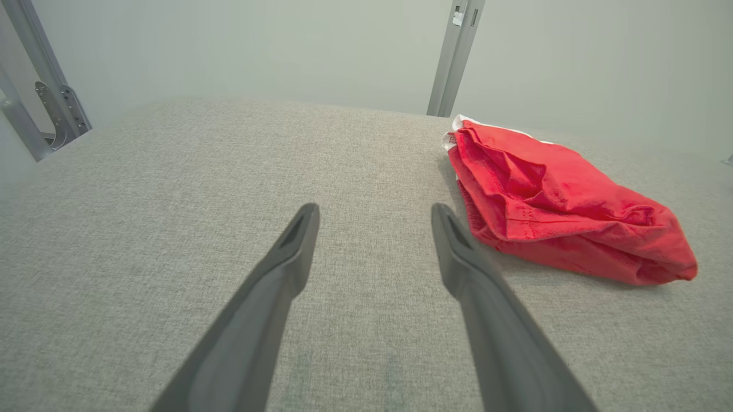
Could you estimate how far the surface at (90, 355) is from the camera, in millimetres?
Maybe 139 millimetres.
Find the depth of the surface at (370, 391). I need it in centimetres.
About 14.4 centimetres from the camera.
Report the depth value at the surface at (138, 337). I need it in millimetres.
Close to 149 millimetres.
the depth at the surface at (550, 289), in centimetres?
Depth: 19.6 centimetres.
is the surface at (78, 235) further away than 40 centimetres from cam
No.
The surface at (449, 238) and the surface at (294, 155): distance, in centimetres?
roughly 23.5 centimetres
